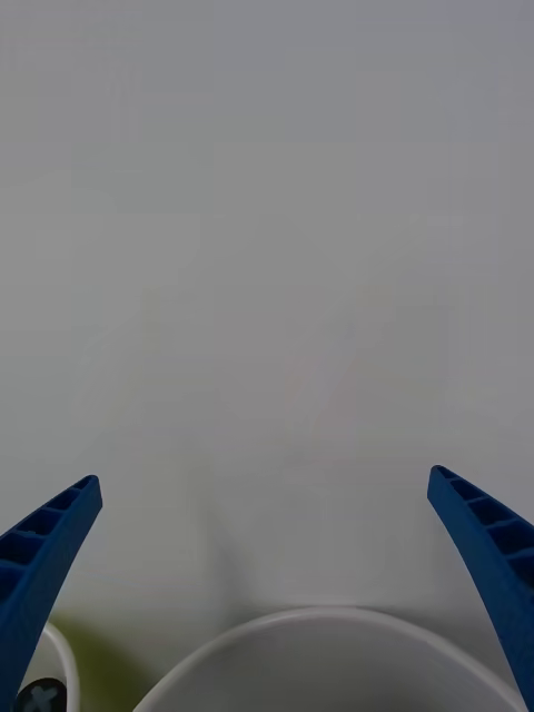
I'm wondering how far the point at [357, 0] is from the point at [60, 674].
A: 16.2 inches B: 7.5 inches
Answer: A
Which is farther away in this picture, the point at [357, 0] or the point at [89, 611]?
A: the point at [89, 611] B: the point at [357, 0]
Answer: A
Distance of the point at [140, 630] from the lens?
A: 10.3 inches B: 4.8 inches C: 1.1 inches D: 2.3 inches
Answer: A
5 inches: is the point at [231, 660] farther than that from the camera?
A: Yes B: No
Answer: A
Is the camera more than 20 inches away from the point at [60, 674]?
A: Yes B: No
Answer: B
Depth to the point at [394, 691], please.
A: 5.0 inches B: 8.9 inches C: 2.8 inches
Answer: B
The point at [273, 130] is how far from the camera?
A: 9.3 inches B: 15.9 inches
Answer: A
